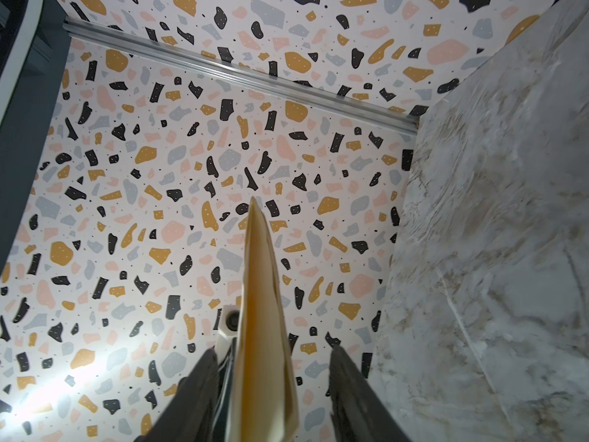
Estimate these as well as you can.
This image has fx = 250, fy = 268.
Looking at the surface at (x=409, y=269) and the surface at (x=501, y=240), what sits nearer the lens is the surface at (x=501, y=240).
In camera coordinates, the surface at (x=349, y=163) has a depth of 68 cm.
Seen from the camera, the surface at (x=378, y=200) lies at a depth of 68 cm.
